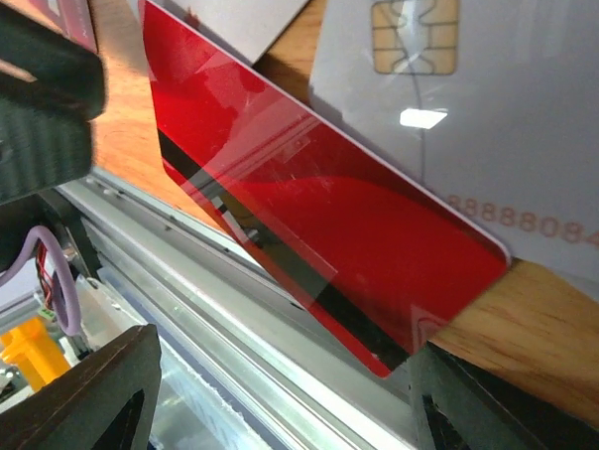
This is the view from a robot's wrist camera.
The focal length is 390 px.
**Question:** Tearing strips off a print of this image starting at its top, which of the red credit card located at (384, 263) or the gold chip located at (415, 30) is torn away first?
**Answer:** The gold chip.

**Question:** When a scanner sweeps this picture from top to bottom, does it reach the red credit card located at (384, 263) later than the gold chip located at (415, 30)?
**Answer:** Yes.

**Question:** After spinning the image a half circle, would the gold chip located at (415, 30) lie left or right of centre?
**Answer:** Left.

